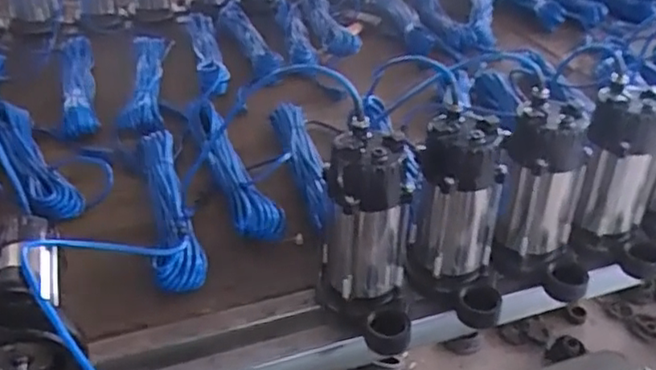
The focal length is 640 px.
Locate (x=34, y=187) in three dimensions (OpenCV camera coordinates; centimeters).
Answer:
(-42.8, 0.3, 93.4)

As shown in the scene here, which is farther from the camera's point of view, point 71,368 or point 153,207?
point 153,207

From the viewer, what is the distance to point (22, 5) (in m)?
1.40

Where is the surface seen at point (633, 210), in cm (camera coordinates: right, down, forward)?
(42.8, 3.5, 89.5)

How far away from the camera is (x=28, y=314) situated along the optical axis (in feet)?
2.11

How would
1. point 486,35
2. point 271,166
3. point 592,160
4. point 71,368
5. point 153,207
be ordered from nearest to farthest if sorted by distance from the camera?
point 71,368
point 592,160
point 153,207
point 271,166
point 486,35

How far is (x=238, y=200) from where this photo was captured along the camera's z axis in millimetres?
930

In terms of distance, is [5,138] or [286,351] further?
[5,138]

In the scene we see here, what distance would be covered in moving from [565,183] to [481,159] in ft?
0.52

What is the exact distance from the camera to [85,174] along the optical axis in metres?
1.00

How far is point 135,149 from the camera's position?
1.04 metres

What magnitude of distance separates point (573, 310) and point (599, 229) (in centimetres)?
101.5

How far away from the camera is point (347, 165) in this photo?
0.72 m

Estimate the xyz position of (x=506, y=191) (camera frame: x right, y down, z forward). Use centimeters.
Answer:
(22.0, 0.8, 78.5)

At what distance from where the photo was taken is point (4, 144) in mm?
998

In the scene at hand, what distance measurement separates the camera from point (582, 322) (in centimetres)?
177.5

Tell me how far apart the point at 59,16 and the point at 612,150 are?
1.20 metres

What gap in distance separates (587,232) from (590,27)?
79.9 cm

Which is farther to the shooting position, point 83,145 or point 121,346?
point 83,145

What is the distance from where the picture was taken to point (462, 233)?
0.82 metres

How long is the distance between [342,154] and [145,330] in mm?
332

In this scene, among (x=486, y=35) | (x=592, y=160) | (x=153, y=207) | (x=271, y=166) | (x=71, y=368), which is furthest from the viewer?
(x=486, y=35)

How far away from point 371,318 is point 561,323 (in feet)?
3.87
